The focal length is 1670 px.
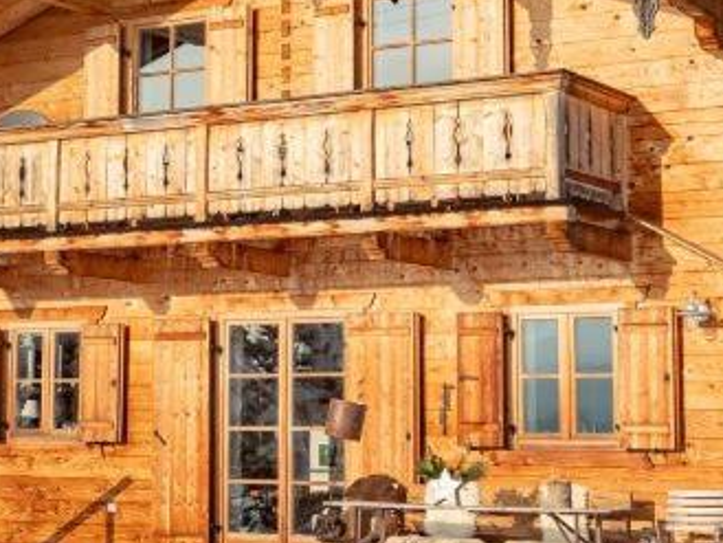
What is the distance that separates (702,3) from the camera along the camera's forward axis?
42.0 feet

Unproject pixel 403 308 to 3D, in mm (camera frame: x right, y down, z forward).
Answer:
(355, 318, 14469)

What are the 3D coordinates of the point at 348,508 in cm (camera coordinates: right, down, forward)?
(-10, 179, 1277)

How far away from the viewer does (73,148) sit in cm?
1485

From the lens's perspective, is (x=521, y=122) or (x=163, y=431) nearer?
(x=521, y=122)

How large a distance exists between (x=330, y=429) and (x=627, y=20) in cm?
420

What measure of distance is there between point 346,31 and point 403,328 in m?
2.78

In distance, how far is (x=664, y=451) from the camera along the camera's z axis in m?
13.2

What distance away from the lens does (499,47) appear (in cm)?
1428

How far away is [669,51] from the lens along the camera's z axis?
44.8ft

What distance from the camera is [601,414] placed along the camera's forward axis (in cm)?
1368

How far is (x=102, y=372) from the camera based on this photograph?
615 inches

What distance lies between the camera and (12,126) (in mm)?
16104

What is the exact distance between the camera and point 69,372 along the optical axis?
16056mm

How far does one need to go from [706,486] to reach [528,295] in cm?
211

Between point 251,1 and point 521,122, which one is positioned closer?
point 521,122

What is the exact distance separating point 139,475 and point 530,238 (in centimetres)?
437

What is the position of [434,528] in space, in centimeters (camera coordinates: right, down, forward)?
(54, 193, 1276)

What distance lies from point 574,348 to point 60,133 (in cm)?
492

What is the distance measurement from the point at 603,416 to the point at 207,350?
3.72 meters
